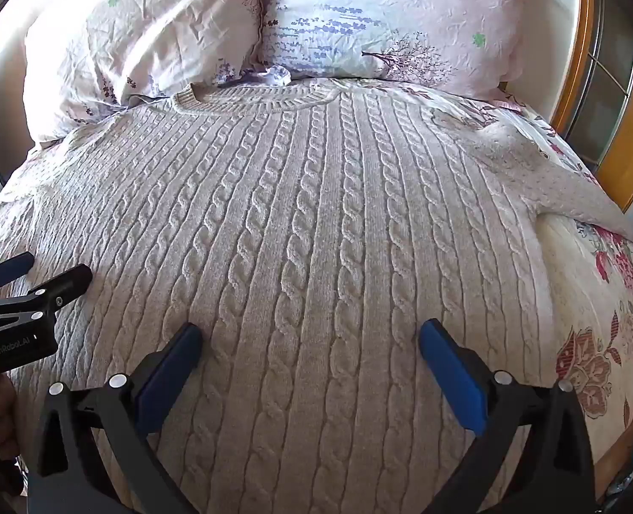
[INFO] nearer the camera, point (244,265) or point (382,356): point (382,356)
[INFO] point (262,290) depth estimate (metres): 0.125
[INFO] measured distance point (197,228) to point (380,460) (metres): 0.154
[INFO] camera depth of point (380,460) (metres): 0.080
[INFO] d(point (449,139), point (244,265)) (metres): 0.211
